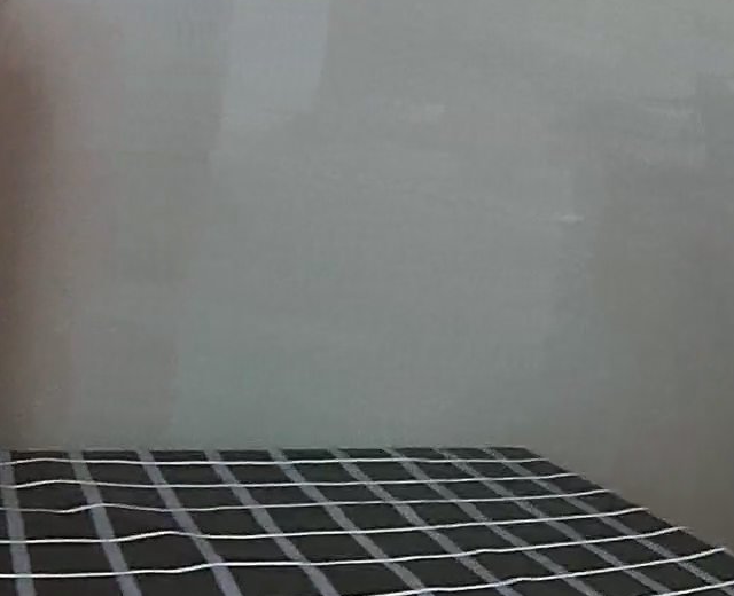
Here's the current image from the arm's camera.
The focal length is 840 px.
**Question:** Which is more close to camera, point x=375, y=593 or point x=182, y=107?
**Answer:** point x=375, y=593

**Question:** How much distance separates the camera from point x=452, y=442? Measure in inches.
**Answer:** approximately 27.0in

**Question:** Would you say point x=407, y=142 lies more than 10in from where the camera is? Reply YES or NO.
**Answer:** YES

**Question:** How far away from the viewer does point x=390, y=414 sit? Measure in inches.
**Answer:** approximately 25.8in

**Question:** I need to know if point x=440, y=554 is closer than 40in to the camera. Reply YES or NO.
**Answer:** YES

**Question:** distance camera point x=45, y=214
Measure in inches.
**Answer:** approximately 20.6in

